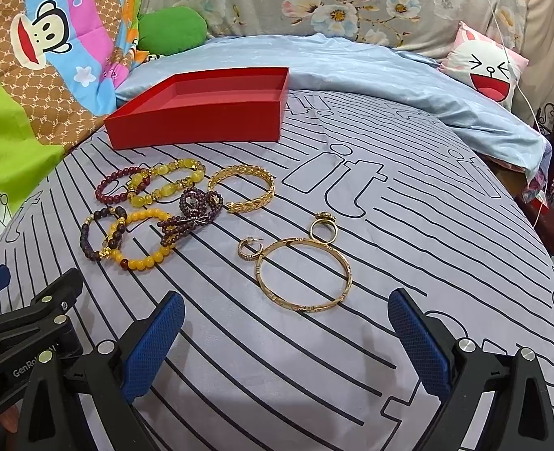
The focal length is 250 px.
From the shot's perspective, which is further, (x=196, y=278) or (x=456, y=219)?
(x=456, y=219)

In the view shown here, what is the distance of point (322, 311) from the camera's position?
140 millimetres

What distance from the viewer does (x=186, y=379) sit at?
0.110m

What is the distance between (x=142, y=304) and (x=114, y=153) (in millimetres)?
249

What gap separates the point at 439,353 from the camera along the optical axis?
0.063m

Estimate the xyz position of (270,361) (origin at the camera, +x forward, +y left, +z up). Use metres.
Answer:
(0.119, 0.004, -0.071)

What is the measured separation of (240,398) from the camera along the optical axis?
0.104m

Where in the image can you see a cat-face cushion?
(485, 67)

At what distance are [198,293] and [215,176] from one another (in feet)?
0.373

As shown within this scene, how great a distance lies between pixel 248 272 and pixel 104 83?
0.604 meters

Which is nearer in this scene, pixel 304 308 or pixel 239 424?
pixel 239 424

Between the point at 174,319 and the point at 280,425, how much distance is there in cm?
7.2

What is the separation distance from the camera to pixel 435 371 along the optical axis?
61mm

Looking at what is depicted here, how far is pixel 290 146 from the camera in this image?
0.273 metres

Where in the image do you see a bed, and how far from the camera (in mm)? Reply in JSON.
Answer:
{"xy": [408, 235], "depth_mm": 178}

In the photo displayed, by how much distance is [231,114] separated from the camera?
255 millimetres

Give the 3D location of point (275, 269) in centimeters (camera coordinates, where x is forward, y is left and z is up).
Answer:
(16.2, 0.1, -2.8)

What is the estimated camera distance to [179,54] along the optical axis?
753 mm

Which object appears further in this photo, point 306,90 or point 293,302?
point 306,90
